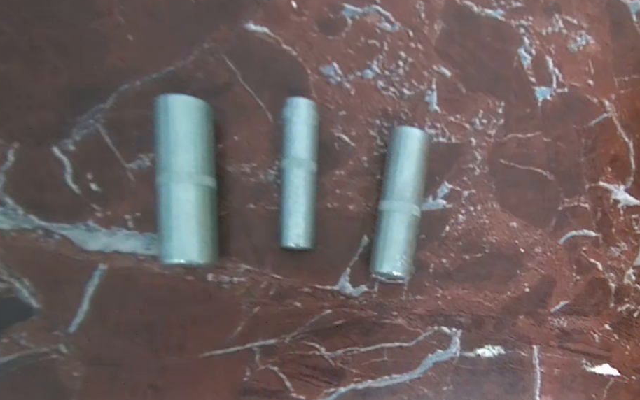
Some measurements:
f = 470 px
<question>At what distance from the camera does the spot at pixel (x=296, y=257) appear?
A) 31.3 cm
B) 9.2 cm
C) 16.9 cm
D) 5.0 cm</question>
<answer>C</answer>
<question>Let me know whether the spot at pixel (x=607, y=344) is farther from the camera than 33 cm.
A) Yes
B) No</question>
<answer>B</answer>
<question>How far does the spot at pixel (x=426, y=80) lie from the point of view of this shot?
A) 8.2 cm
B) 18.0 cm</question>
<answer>B</answer>
